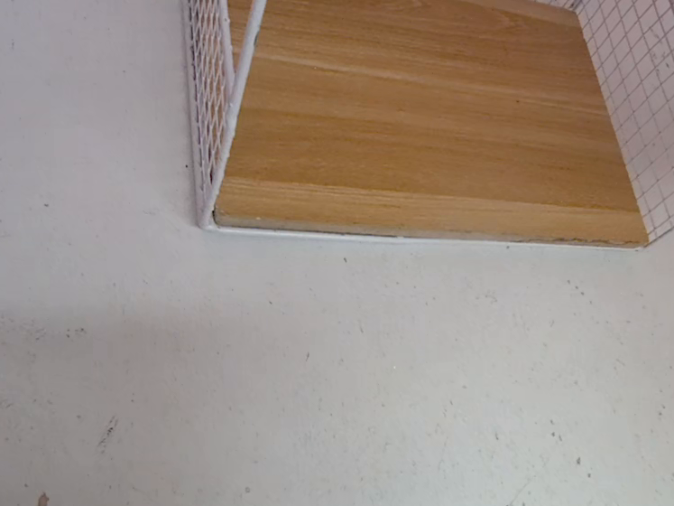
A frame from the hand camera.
Operator: What's the front-to-back distance from the spot at pixel (36, 326) to the spot at pixel (589, 373), relative to the camera? In cm, please.
Robot: by 8.6 centimeters
Operator: Give the depth of the spot at pixel (429, 275) relative to the camera. In cm, please.
Robot: Maybe 34.8 centimeters.
Operator: At what distance from the camera does the spot at pixel (286, 234) appear? In cm, please.
Robot: 32.4 centimeters.
Operator: Give me the range from the camera to the spot at pixel (373, 104). In cm, please.
Robot: That's 37.3 centimeters.
Operator: Compute the norm of the vector from the spot at pixel (511, 64) to the spot at pixel (36, 326). In cm, please.
Robot: Around 33.6 centimeters, point to point.
